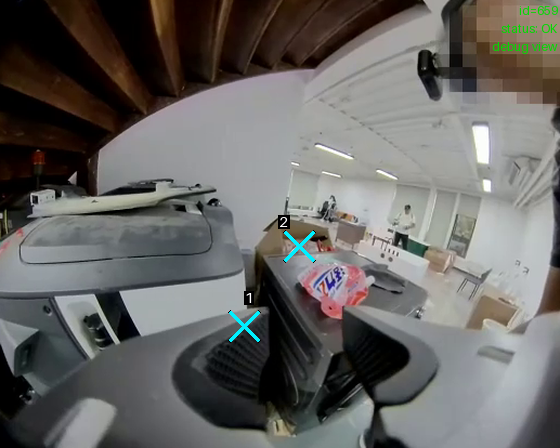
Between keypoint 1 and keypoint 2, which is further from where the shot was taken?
keypoint 2
